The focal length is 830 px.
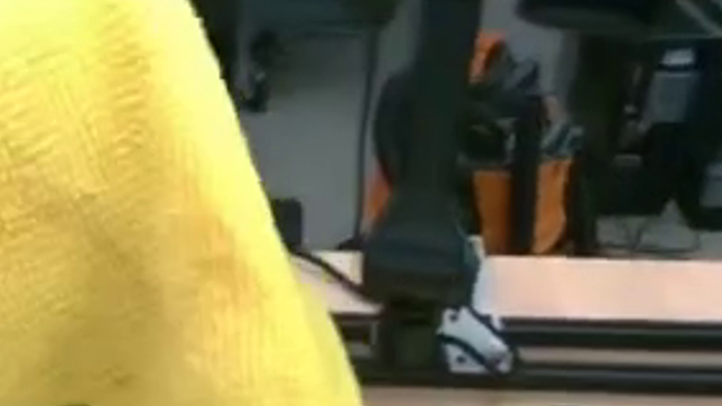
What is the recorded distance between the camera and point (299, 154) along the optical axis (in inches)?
103.84

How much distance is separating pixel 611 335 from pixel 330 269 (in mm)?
264

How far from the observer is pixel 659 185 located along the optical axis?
2.400 m

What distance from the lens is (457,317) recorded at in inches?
29.33

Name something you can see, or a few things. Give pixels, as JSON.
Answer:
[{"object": "held towel", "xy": [113, 269]}]

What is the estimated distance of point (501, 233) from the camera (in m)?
1.911

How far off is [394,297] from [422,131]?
148mm

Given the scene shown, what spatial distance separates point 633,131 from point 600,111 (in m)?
0.102

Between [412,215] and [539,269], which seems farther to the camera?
[539,269]

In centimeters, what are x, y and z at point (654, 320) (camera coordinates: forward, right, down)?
(79.1, 26.4, 11.0)

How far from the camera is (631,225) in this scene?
2.395 meters

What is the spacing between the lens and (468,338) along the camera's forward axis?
2.392ft

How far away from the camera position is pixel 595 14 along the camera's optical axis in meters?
0.222

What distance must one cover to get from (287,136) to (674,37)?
1.154 meters

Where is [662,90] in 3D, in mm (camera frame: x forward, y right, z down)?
(2253, 744, -273)

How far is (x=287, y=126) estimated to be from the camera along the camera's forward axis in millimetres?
2776
